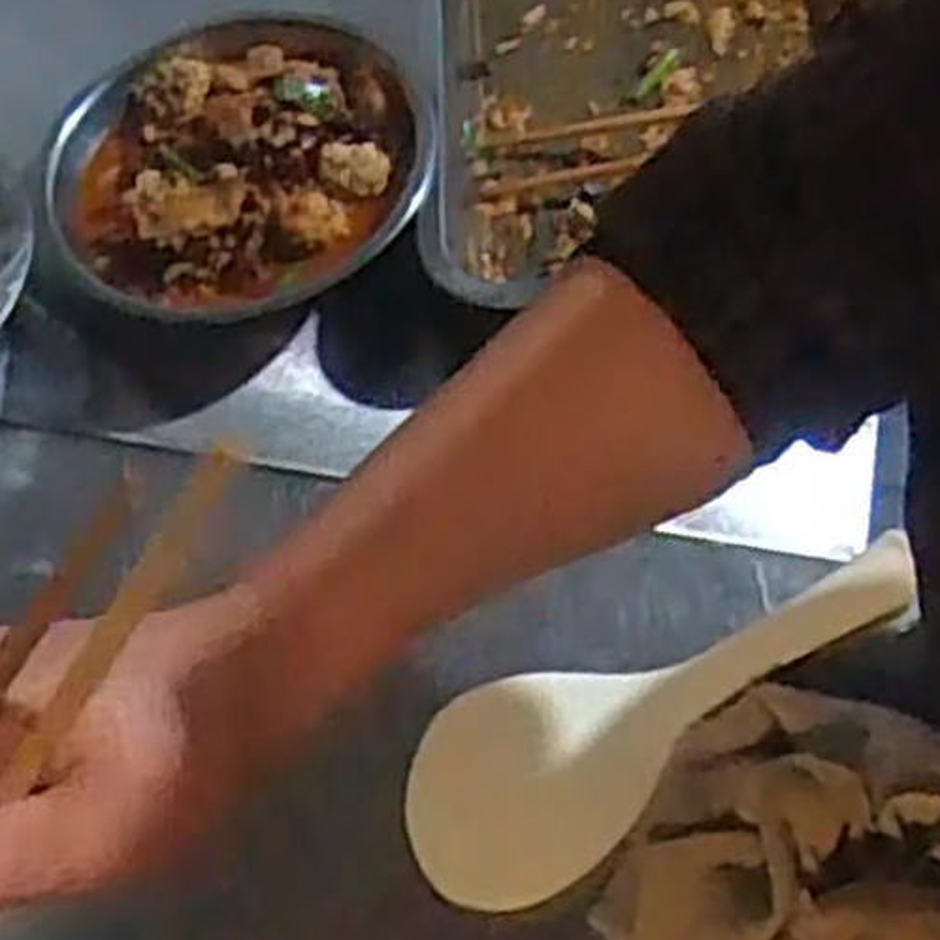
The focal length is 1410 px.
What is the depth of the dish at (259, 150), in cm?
75.0
